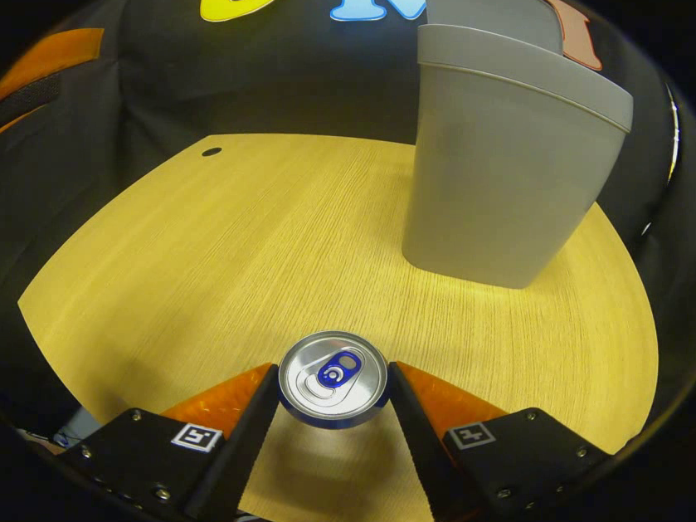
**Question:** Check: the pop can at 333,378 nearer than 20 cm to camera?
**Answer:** yes

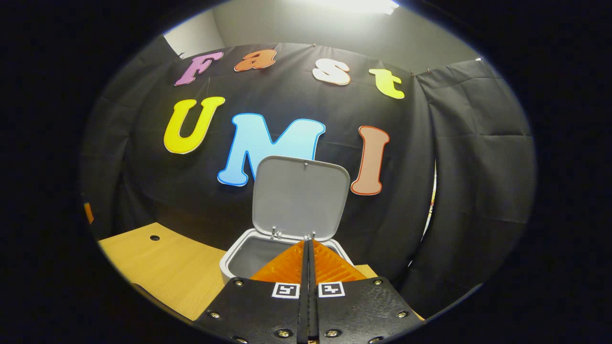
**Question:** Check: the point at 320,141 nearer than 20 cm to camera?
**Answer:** no

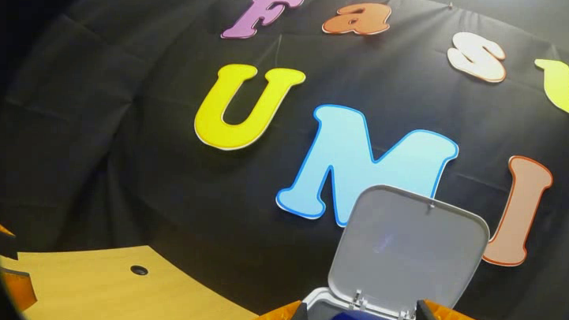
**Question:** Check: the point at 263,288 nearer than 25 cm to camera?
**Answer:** no

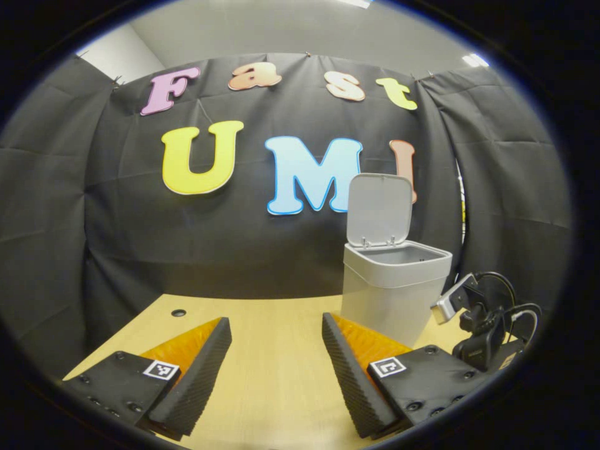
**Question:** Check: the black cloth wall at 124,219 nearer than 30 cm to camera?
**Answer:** no

